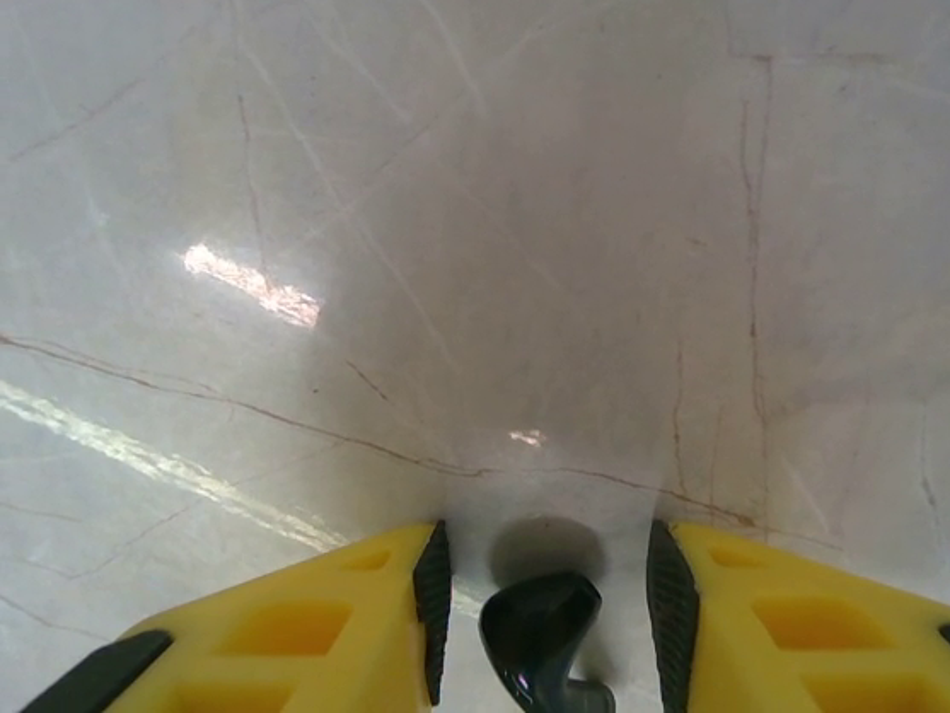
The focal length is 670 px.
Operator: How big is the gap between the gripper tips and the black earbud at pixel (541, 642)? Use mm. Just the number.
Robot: 11
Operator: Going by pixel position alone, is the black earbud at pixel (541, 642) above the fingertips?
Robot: no
